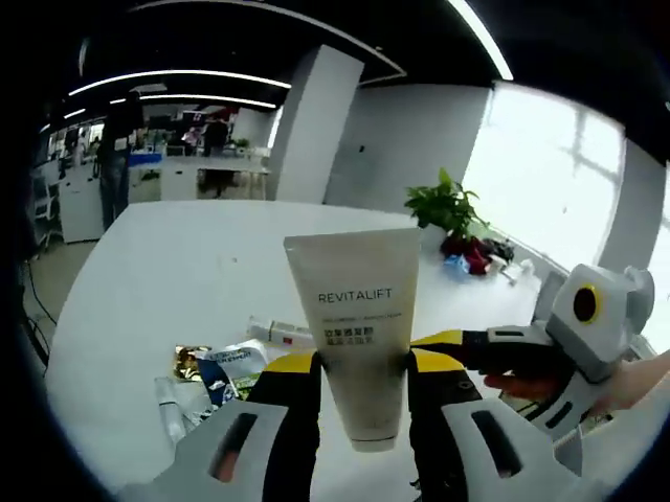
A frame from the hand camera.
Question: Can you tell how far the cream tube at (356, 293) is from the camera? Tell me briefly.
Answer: Approximately 0.09 m.

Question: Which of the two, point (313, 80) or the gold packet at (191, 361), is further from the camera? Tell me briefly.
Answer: My answer is point (313, 80).

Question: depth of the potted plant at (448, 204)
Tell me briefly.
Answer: I'd say 0.93 m.

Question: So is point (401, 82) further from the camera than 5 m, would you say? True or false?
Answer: False.

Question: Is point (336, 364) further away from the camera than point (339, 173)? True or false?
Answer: False.

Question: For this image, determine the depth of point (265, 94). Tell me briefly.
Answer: Its depth is about 4.22 m.

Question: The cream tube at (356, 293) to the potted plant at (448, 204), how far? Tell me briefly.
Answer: Estimated: 0.97 m.

